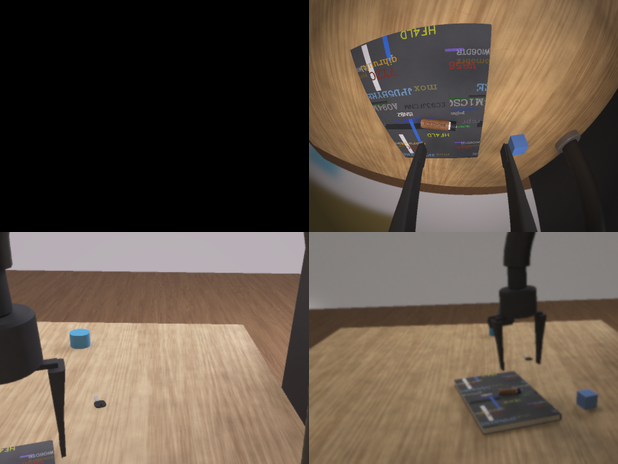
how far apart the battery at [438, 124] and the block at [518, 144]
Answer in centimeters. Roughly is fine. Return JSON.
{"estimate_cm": 16}
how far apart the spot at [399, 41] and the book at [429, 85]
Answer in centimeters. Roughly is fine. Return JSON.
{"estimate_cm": 6}
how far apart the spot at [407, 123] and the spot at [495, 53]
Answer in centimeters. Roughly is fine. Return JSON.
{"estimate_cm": 16}
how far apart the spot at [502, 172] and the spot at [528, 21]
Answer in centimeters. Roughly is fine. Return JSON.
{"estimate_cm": 42}
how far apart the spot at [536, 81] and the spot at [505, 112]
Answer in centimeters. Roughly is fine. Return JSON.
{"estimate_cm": 7}
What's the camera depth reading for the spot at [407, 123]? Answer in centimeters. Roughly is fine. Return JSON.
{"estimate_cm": 18}
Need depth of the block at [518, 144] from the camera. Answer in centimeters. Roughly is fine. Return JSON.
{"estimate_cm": 22}
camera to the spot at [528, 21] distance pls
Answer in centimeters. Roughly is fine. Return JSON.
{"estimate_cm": 10}
